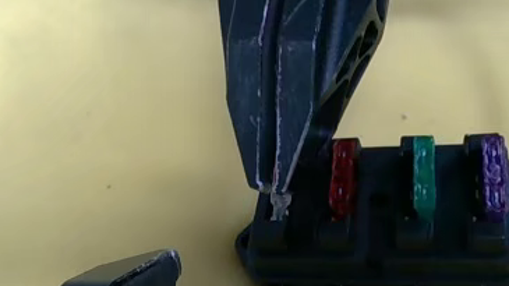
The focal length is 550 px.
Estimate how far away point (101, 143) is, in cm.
17.8
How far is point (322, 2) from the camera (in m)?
0.100
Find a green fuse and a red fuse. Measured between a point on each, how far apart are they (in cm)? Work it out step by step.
Green fuse: pixel (423, 145), depth ≈ 11.9 cm
Red fuse: pixel (345, 152), depth ≈ 12.1 cm
Gap across the image ≈ 1.7 cm
Depth gap = 12.1 - 11.9 = 0.2 cm
Straight-line distance = √(gap across the image² + depth gap²) = √(1.7² + 0.2²) = 1.7 cm
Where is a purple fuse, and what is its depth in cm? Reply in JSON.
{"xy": [497, 168], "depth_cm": 12.0}
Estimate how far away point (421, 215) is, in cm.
11.7
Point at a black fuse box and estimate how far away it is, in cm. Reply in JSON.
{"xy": [391, 271], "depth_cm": 12.2}
